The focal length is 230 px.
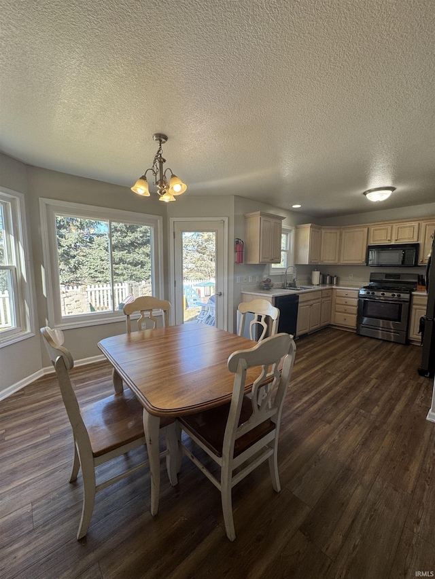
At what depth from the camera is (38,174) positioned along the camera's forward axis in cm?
270

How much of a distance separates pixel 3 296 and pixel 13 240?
627mm

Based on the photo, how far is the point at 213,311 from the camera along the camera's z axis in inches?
154

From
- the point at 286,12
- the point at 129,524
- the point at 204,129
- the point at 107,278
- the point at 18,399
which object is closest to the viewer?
the point at 286,12

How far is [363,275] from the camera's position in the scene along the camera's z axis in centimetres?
508

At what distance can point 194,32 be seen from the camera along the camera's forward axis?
3.54ft

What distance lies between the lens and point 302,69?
128 cm

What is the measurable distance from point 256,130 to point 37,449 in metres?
3.07

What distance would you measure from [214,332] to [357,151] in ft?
7.42

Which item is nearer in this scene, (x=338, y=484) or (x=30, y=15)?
(x=30, y=15)

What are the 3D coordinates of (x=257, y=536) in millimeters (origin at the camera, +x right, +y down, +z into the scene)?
(212, 1294, 1196)

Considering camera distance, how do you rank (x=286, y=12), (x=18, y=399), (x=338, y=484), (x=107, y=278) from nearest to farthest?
(x=286, y=12)
(x=338, y=484)
(x=18, y=399)
(x=107, y=278)

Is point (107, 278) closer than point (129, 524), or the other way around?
point (129, 524)

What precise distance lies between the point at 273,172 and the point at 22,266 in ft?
10.3

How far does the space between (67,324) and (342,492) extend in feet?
10.8

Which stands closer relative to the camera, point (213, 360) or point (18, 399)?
point (213, 360)

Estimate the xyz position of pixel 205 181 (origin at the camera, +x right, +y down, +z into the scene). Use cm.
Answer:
(-16, -147, 312)

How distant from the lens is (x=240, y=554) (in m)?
1.12

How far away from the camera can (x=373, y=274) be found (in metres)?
4.88

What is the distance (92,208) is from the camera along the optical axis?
307 centimetres

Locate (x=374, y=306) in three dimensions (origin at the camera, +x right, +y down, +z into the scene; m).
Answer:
(2.94, 0.32, 4.30)

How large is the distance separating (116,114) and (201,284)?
99.7 inches

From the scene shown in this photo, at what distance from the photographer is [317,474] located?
1555 mm
